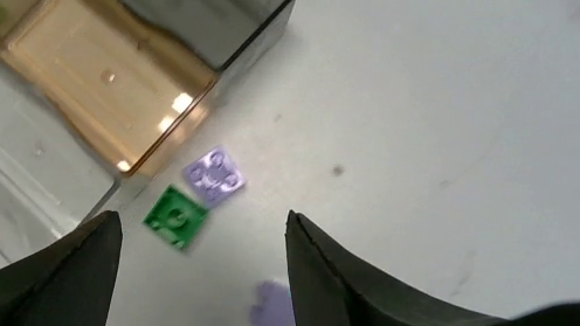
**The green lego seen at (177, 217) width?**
Approx. 3.3 cm

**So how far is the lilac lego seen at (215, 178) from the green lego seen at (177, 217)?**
Approx. 3.7 cm

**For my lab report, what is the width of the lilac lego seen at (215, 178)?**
Approx. 3.2 cm

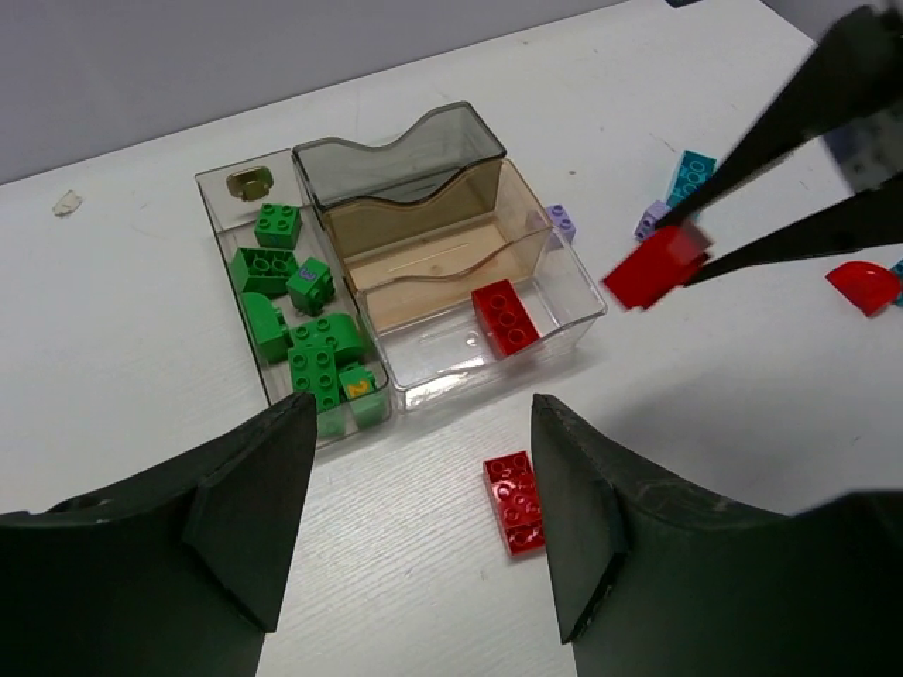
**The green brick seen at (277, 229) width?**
Approx. 3.7 cm

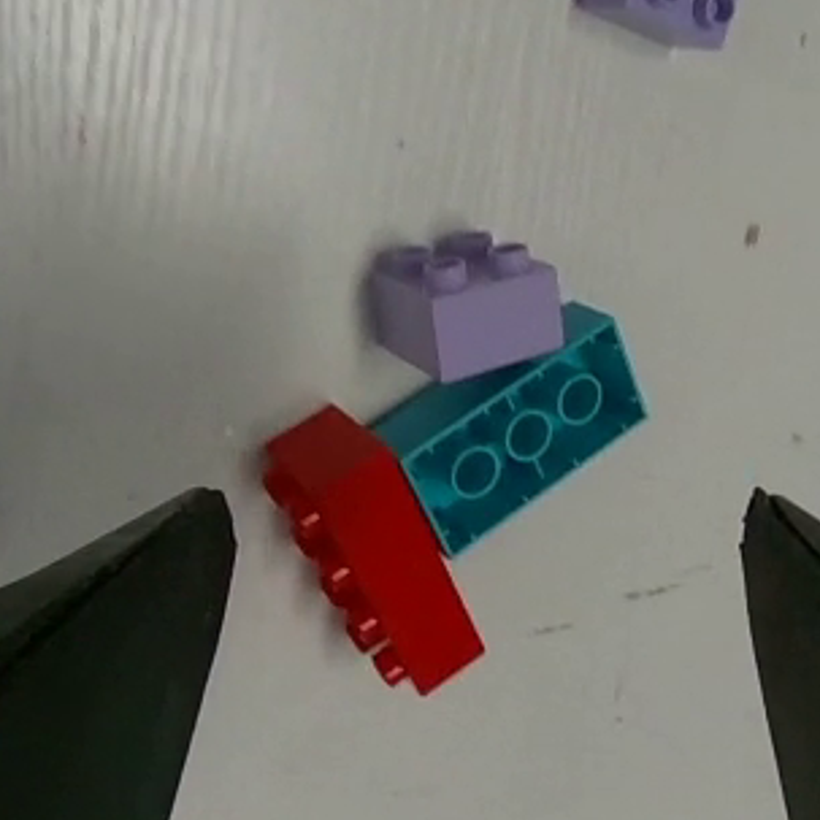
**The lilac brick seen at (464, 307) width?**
Approx. 4.3 cm

